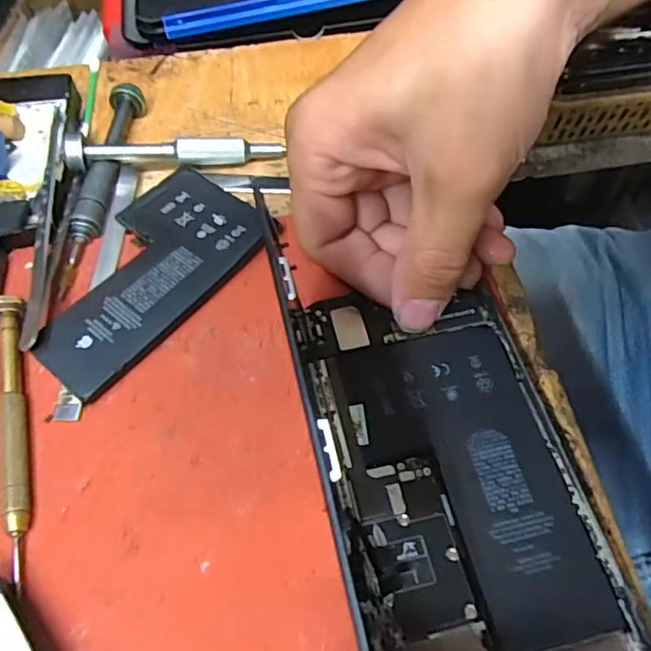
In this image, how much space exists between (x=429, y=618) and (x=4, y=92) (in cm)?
31.0

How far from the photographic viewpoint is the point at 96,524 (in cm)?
19.3

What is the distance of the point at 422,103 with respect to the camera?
17.7cm

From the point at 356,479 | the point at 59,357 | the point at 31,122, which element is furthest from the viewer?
the point at 31,122

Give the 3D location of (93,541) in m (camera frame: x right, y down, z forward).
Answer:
(-0.076, 0.071, 0.190)

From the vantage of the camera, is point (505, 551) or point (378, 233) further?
point (378, 233)

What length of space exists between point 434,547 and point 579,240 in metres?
0.308

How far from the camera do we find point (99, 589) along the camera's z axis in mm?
182

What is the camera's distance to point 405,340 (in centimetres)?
22.2

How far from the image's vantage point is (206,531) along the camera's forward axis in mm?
192

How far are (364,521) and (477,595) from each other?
4.0 centimetres

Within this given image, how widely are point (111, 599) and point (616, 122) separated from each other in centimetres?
54.4

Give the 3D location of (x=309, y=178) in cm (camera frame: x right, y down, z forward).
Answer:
(-0.5, -5.1, 20.3)

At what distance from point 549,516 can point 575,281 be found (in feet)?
0.784

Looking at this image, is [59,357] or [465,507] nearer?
[465,507]

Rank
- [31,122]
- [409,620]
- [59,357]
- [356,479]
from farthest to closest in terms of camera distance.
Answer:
1. [31,122]
2. [59,357]
3. [356,479]
4. [409,620]

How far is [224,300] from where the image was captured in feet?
0.778

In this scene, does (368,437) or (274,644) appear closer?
(274,644)

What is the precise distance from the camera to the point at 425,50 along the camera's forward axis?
17.3 cm

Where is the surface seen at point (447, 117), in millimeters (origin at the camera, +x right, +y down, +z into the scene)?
(37, -63, 175)

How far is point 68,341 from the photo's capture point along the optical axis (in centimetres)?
22.0

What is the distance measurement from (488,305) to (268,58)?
19.9cm

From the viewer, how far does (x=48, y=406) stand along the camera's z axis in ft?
0.704
